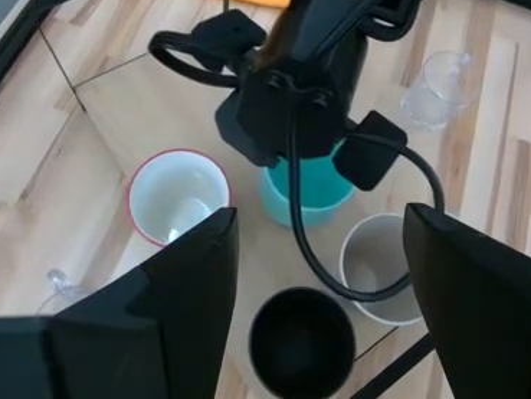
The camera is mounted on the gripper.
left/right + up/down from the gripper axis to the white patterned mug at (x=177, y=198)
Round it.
4 inches to the left, 6 inches down
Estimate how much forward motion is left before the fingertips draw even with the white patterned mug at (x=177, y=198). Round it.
12 inches
